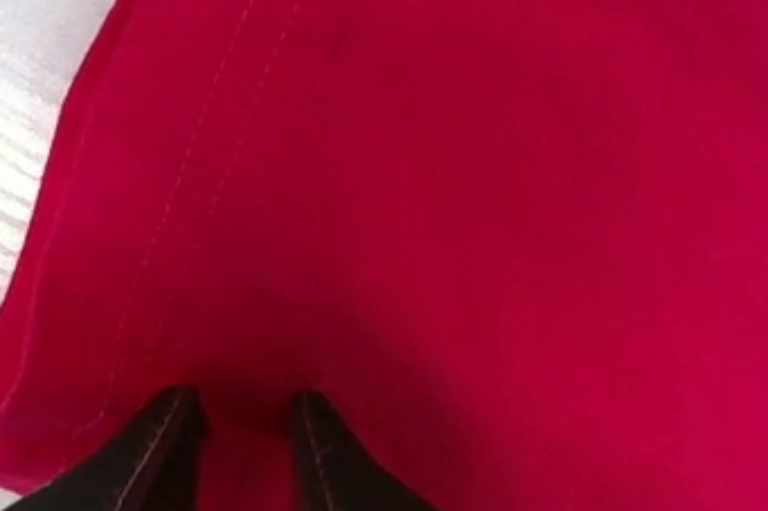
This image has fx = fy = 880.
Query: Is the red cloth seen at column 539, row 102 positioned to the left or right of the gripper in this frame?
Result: right
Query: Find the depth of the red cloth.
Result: about 13.6 centimetres
